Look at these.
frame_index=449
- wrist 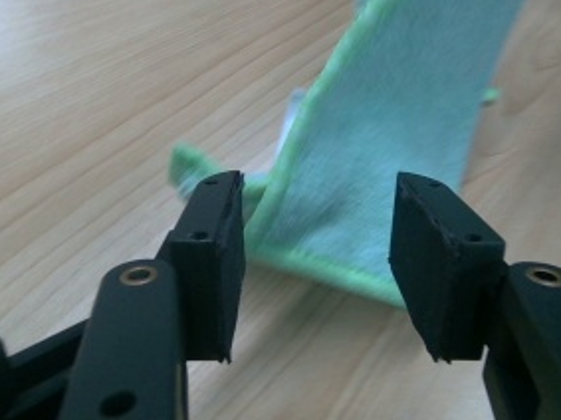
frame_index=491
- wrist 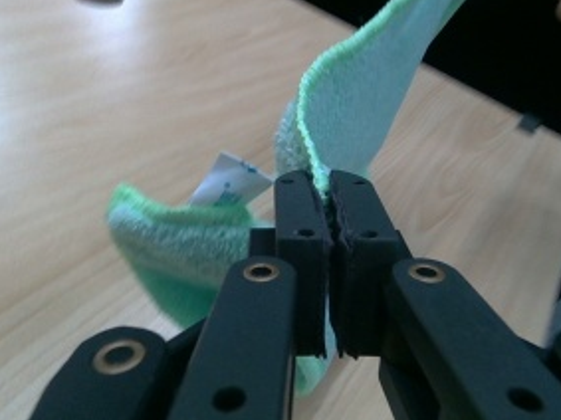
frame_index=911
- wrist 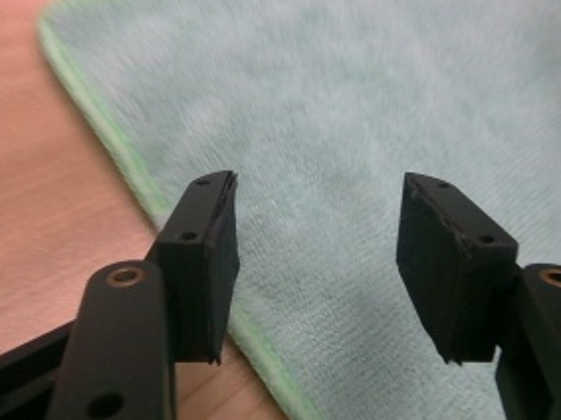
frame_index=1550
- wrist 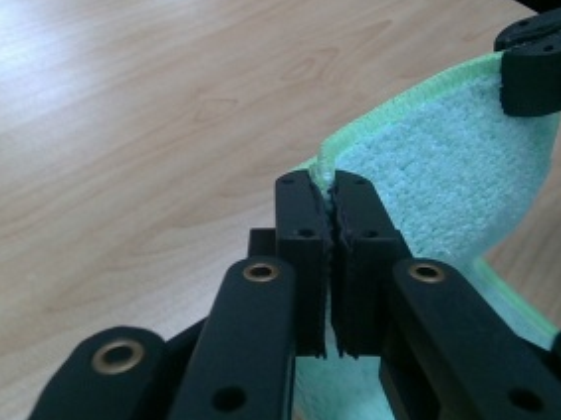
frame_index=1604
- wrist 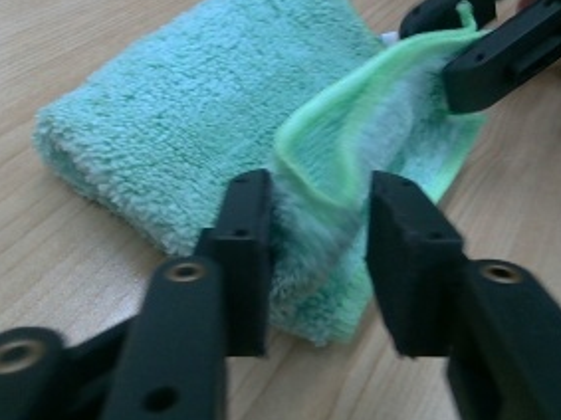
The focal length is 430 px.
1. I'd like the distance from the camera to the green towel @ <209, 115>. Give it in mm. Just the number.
140
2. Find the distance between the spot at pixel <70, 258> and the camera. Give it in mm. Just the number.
131
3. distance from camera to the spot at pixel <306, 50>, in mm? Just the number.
163
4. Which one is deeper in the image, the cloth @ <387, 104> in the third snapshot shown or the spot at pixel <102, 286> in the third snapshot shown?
cloth @ <387, 104> in the third snapshot shown
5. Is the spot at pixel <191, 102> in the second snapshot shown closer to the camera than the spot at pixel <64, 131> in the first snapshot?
no
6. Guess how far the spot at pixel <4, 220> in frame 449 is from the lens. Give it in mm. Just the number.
161
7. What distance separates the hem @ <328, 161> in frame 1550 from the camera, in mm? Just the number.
108
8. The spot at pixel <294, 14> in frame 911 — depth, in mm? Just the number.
172
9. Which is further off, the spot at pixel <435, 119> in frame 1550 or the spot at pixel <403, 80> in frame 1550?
spot at pixel <403, 80> in frame 1550
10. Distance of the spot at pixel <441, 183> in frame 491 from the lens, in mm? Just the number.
357
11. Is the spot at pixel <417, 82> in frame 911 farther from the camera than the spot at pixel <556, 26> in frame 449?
no
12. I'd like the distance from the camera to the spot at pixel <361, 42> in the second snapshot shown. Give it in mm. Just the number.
139
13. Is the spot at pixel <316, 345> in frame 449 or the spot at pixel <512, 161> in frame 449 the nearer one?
spot at pixel <316, 345> in frame 449
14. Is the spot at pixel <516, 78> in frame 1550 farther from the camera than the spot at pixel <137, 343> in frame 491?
yes
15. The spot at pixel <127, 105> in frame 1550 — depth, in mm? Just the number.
251
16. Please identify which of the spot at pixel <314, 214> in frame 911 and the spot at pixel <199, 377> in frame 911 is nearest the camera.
spot at pixel <199, 377> in frame 911
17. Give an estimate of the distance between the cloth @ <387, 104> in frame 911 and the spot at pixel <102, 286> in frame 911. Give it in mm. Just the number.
126
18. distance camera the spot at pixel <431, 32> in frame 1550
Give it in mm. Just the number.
351
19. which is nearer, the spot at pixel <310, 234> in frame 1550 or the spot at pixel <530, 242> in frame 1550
spot at pixel <310, 234> in frame 1550
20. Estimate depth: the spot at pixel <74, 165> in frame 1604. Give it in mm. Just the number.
132
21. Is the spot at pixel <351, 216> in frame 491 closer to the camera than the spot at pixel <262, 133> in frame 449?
yes
